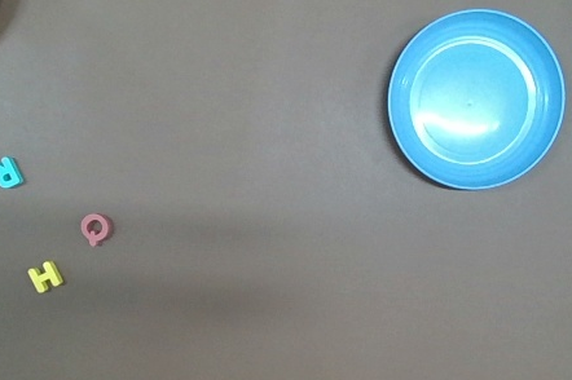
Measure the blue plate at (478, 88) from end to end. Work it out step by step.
Actual size ~ 19.8 cm
Opposite edges: (476, 9), (476, 189)
Size in the image = 189 - 9 = 180 px
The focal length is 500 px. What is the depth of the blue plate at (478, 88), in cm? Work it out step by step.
Distance from the camera = focal length * actual size / size in the image = 500 * 19.8 / 180 = 55.0 cm
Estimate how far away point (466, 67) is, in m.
0.569
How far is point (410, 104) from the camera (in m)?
0.571
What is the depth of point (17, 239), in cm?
59.8
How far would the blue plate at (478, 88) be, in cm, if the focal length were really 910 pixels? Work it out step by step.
Distance from the camera = focal length * actual size / size in the image = 910 * 19.8 / 180 = 100.1 cm
